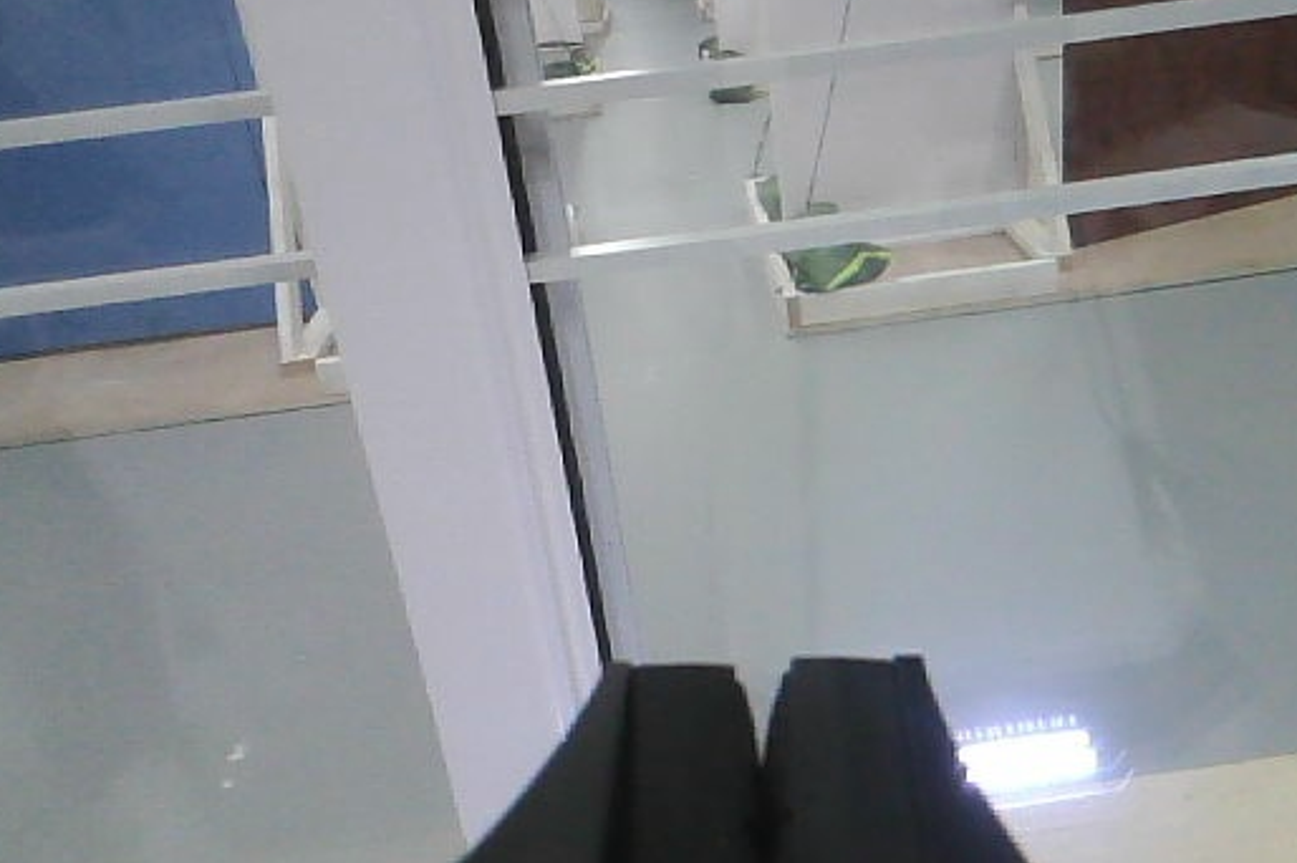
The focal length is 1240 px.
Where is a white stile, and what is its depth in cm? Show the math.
Position in the image: (399, 336)
Opposite edges: (343, 361), (534, 313)
Size in pixels = √((534 - 343)² + (361 - 313)²) = 197 px
Actual size ≈ 7.9 cm
Depth = focal length · actual size / size in pixels = 1240 · 7.9 / 197 = 49.7 cm
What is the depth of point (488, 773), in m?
0.593
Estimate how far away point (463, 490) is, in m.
0.525
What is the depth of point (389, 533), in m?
0.537
